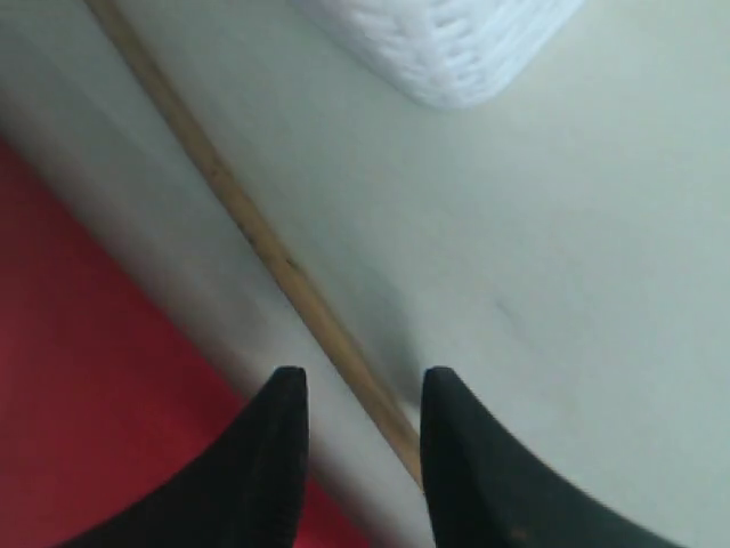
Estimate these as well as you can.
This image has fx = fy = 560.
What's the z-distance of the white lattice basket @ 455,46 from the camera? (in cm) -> 10.6 centimetres
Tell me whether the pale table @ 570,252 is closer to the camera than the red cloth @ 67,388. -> yes
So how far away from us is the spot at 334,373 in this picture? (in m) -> 0.141 metres
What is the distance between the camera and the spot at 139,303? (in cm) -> 15.0 centimetres
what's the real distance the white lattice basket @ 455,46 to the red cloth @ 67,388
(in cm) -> 13.0 centimetres
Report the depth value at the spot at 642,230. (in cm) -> 12.5 centimetres
